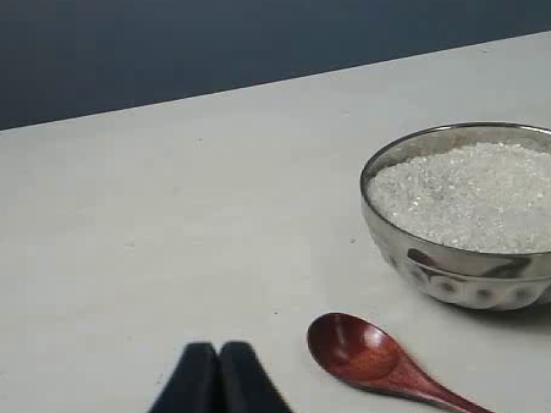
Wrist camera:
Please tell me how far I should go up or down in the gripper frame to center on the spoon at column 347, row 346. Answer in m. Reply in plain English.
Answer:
In the gripper's frame, the vertical correction needed to align with the spoon at column 347, row 346 is 0.108 m down.
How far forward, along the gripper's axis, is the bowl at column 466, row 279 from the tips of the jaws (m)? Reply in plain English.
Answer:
The bowl at column 466, row 279 lies ahead of the gripper tips, along the gripper axis, by 0.173 m.
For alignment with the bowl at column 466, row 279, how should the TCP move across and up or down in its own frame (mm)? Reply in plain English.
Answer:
To line the gripper up with the bowl at column 466, row 279 in its own frame, it should move 126 mm right and 58 mm down.
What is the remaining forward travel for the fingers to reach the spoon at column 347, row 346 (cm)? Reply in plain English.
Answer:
Counting only the direction the gripper points, the spoon at column 347, row 346 is ahead of the jaw tips by 19.0 cm.
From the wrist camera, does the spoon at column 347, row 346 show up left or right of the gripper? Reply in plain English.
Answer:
In the photo, the spoon at column 347, row 346 is found to the right of the gripper.
